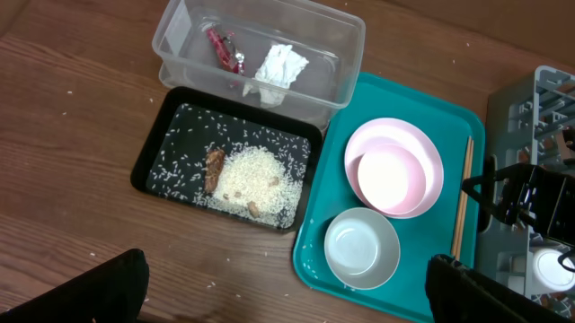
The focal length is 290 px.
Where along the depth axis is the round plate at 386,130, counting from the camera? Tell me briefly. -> The range from the camera to the round plate at 386,130 is 54.8 cm.
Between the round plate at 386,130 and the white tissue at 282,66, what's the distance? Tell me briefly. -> distance from the round plate at 386,130 to the white tissue at 282,66 is roughly 22.9 cm
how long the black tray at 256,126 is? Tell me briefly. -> The actual length of the black tray at 256,126 is close to 27.1 cm.
